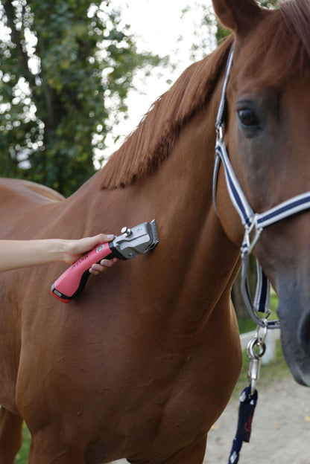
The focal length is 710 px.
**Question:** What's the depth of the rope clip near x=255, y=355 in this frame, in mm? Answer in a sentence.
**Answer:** It's 1204 mm away.

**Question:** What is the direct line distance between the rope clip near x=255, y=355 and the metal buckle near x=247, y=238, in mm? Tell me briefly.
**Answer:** Looks like 288 mm.

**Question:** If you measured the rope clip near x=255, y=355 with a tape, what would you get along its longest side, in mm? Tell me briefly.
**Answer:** Maybe 129 mm.

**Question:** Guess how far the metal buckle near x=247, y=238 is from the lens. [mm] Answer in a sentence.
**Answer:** It's 1000 mm away.

